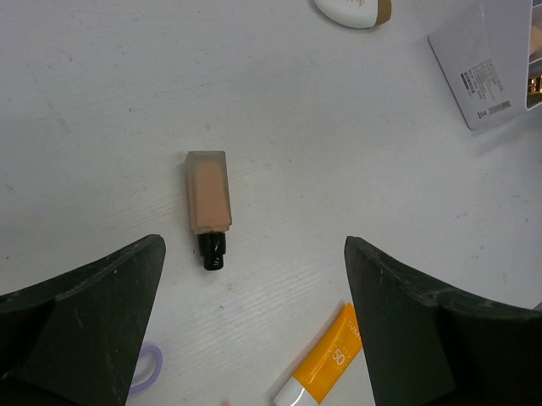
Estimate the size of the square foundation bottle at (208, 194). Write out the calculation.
Actual size ~ 10.0 cm
Edge pixels: (204, 151), (215, 270)
Size in the image = sqrt((215 - 204)**2 + (270 - 151)**2) = 120 px
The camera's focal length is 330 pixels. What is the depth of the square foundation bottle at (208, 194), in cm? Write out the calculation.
Distance from the camera = focal length * actual size / size in the image = 330 * 10.0 / 120 = 27.5 cm
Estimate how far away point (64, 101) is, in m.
0.28
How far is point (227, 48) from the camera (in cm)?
33.5
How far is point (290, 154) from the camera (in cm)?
34.3
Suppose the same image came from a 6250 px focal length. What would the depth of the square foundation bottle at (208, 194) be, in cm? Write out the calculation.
Distance from the camera = focal length * actual size / size in the image = 6250 * 10.0 / 120 = 520.8 cm
